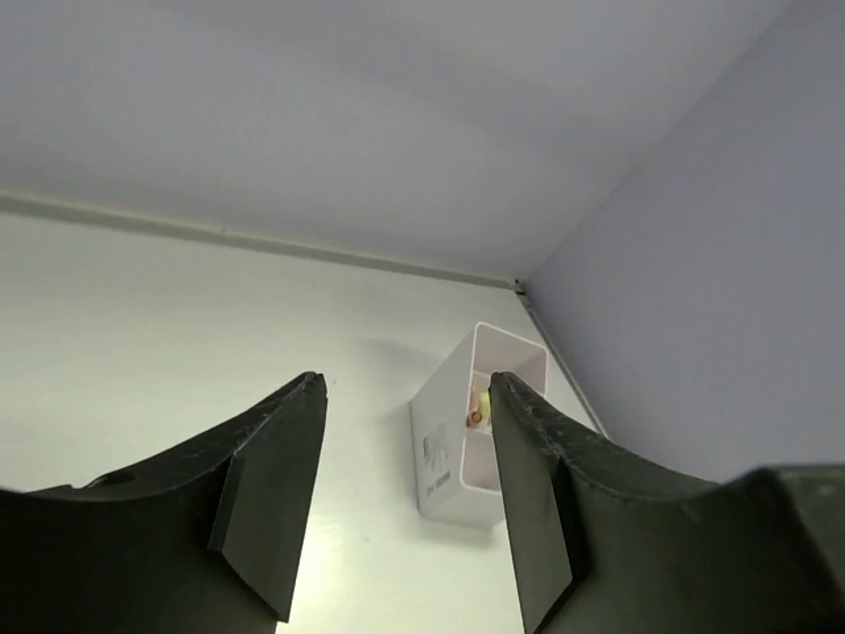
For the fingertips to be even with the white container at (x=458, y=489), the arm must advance 4 inches.
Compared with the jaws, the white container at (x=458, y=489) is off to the right.
